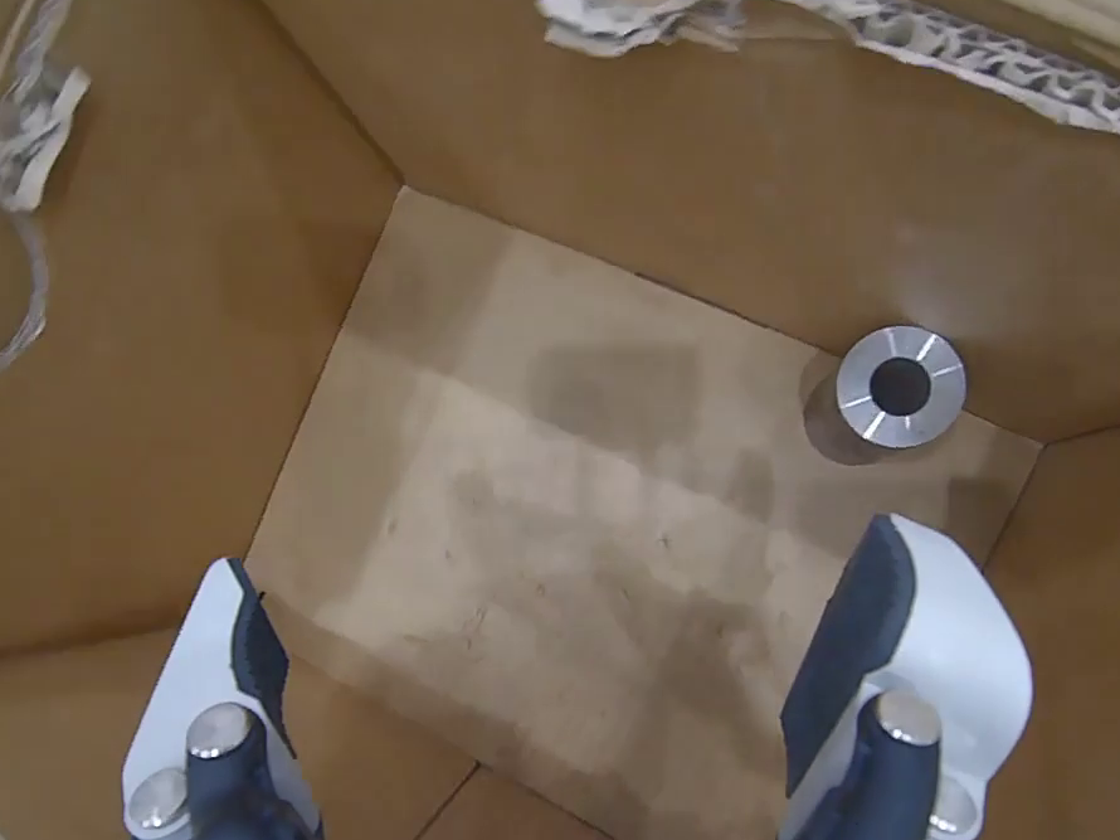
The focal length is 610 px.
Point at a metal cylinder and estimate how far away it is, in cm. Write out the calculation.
Pixel: (899, 388)
Endpoints: (804, 419), (963, 366)
Size in pixels = sqrt((963 - 804)**2 + (419 - 366)**2) = 168 px
Actual size ~ 5.9 cm
Depth = focal length * actual size / size in pixels = 610 * 5.9 / 168 = 21.4 cm
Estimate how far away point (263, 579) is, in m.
0.296
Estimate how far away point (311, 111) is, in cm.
22.3
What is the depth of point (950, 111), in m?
0.112
